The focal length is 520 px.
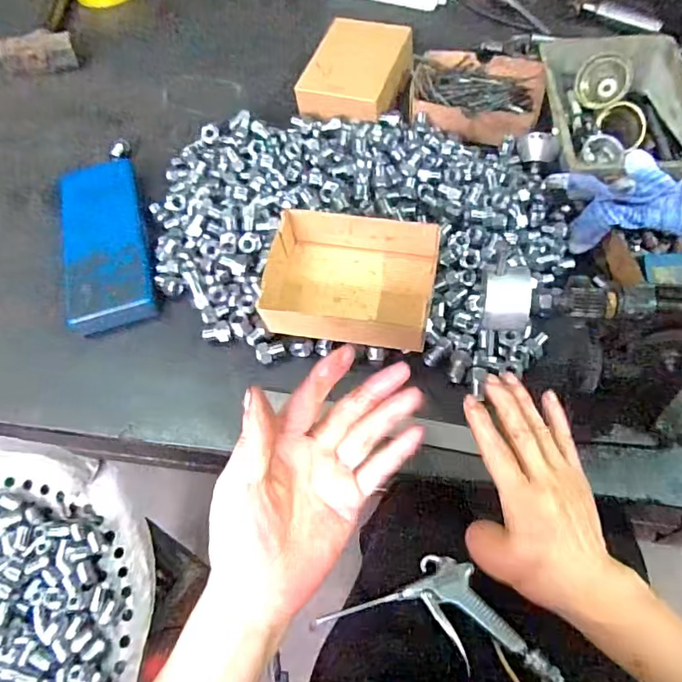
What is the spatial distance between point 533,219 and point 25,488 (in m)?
0.62

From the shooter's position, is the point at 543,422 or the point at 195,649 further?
the point at 543,422

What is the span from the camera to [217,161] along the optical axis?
2.264 ft

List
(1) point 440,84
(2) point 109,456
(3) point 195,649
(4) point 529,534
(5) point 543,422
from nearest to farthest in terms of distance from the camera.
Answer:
1. (3) point 195,649
2. (4) point 529,534
3. (5) point 543,422
4. (2) point 109,456
5. (1) point 440,84

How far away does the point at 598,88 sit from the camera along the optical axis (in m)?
0.70

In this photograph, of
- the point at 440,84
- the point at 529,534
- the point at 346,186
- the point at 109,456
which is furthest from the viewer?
the point at 440,84

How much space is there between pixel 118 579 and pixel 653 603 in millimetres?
447

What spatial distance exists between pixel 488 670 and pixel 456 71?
2.375ft

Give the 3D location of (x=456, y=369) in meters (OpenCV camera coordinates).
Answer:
(0.115, 0.028, 0.504)

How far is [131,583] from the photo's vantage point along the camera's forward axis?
19.31 inches

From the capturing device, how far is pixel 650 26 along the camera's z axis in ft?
2.51

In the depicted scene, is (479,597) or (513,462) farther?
(479,597)

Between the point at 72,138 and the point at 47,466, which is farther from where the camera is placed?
the point at 72,138

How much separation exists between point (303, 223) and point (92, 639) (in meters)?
0.43

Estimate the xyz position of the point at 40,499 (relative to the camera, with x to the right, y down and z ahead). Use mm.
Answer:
(-304, 161, 541)

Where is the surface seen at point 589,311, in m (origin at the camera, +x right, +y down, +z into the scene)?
(0.175, -0.020, 0.354)

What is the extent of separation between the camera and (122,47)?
861 mm

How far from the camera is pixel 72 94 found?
0.79 meters

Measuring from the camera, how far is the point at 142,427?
52.8 cm

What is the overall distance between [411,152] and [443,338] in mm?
267

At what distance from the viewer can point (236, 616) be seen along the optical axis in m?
0.28

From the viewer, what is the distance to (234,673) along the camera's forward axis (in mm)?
276

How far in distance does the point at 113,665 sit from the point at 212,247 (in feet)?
1.35
